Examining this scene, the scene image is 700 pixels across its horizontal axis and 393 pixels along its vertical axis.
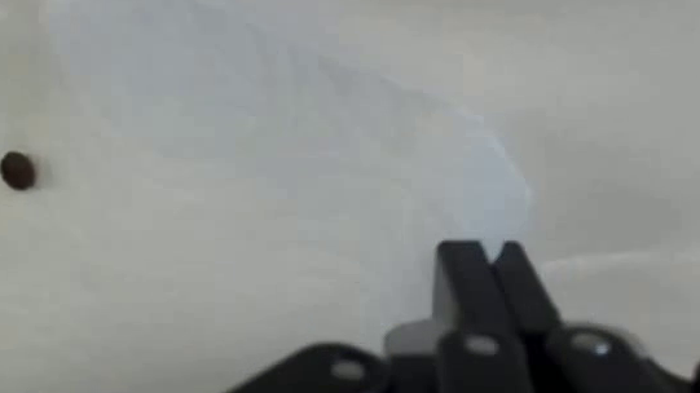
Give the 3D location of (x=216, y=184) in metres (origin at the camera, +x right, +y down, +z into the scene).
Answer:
(-0.029, -0.003, 0.203)

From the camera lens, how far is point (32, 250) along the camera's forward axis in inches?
8.53

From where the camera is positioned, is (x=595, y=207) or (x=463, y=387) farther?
(x=595, y=207)

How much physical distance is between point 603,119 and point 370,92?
0.148 feet

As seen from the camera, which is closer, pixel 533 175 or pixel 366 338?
pixel 533 175

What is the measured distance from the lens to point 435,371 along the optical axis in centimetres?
12.6

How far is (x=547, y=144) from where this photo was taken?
18.8 centimetres

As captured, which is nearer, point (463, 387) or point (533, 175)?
point (463, 387)

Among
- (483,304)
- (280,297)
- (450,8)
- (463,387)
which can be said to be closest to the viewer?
(463,387)

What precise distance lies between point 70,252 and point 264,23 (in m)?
0.072

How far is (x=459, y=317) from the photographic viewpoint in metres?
0.141

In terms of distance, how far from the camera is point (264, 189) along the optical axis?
202 mm

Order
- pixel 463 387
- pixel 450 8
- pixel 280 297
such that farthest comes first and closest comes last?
pixel 280 297 → pixel 450 8 → pixel 463 387

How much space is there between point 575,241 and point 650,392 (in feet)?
0.262

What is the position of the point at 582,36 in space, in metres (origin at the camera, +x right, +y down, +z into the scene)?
(0.043, -0.030, 0.180)

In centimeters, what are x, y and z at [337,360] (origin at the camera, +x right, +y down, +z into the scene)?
(-0.2, 2.1, 12.1)

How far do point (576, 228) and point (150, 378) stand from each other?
0.105 meters

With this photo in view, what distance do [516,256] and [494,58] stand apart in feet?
0.139

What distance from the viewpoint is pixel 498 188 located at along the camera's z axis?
0.193 m

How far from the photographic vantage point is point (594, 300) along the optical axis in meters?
0.200

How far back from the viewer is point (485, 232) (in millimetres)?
197

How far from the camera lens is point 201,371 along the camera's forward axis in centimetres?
22.2

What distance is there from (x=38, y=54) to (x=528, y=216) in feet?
0.353
